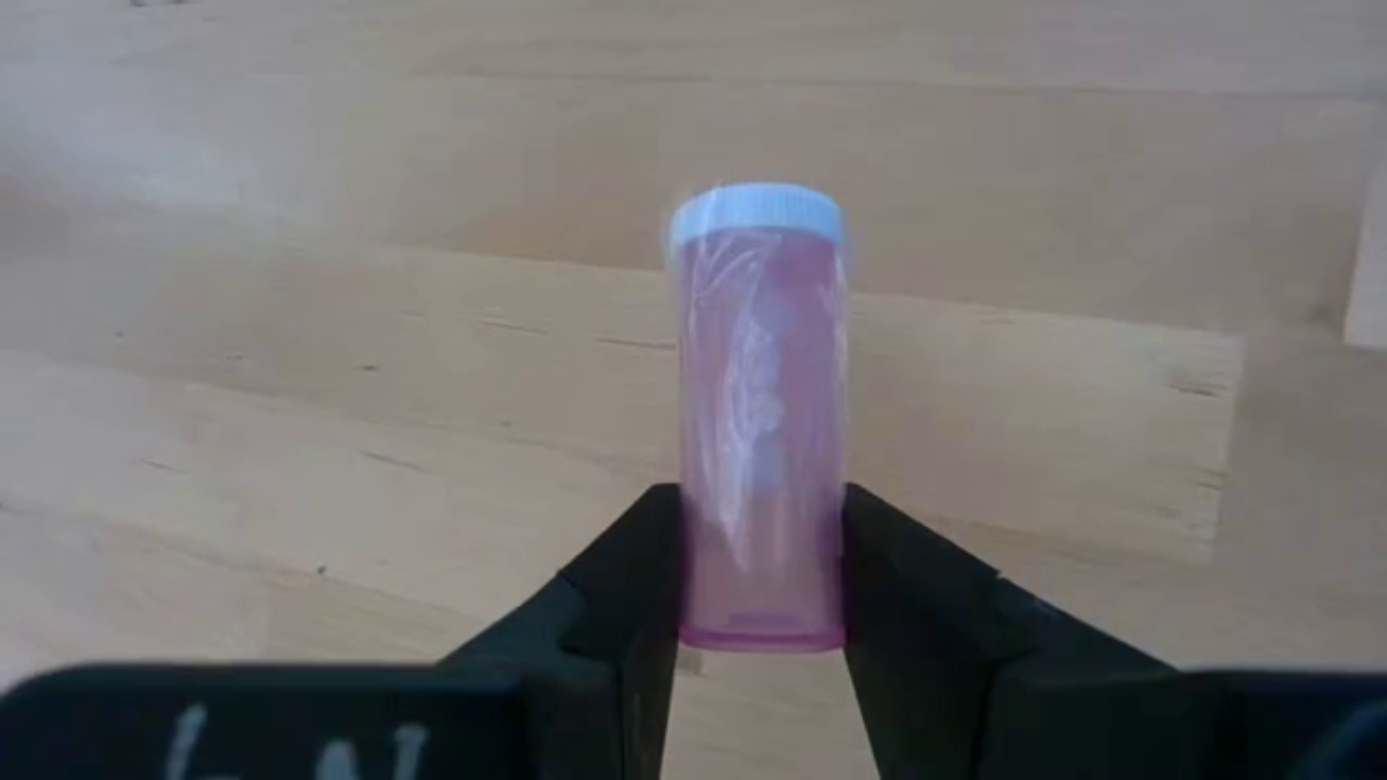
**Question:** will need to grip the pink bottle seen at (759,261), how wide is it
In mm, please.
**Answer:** 23 mm

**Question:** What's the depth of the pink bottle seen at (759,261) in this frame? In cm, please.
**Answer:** 9.7 cm

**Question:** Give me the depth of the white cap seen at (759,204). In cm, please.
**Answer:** 9.8 cm

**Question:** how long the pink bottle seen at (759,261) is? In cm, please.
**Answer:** 6.2 cm

